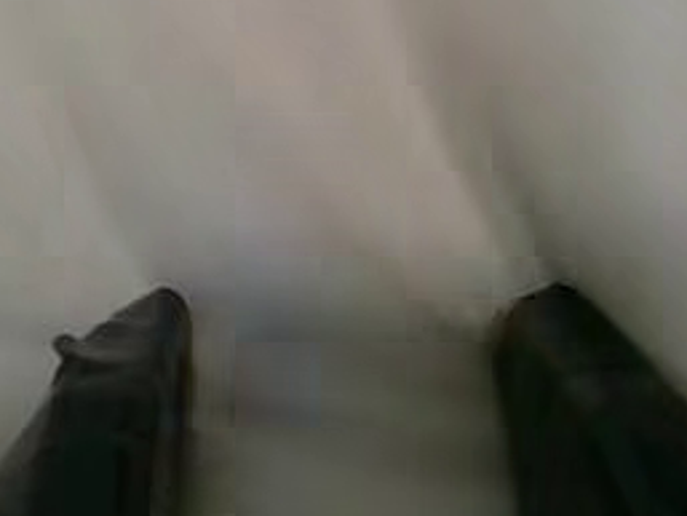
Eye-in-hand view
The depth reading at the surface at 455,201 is 10.0 centimeters.
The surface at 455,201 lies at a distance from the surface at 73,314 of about 3.8 centimeters.
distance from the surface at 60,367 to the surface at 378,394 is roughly 2.8 centimeters
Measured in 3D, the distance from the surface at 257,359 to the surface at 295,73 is 2.8 centimeters.
